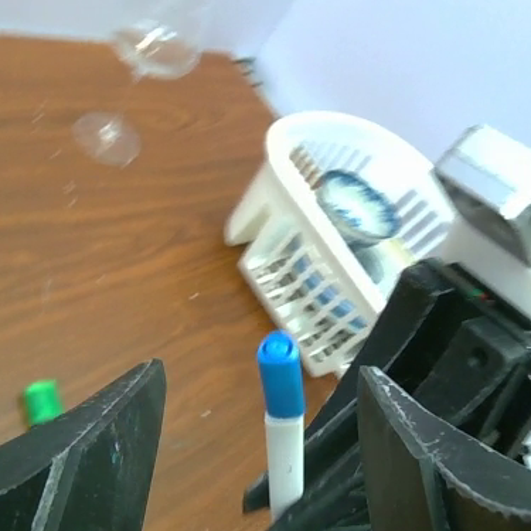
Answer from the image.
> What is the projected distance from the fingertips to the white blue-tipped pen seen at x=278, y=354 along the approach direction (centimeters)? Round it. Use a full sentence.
The white blue-tipped pen seen at x=278, y=354 lies ahead of the gripper tips, along the gripper axis, by 1 cm.
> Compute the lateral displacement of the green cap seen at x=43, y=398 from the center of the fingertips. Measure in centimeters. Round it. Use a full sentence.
I need to move sideways to line up with the green cap seen at x=43, y=398, and the move is 19 cm left.
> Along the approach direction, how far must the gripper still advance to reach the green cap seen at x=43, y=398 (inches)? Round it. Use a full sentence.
The forward distance from the fingertips along the tool axis to the green cap seen at x=43, y=398 is 6 in.
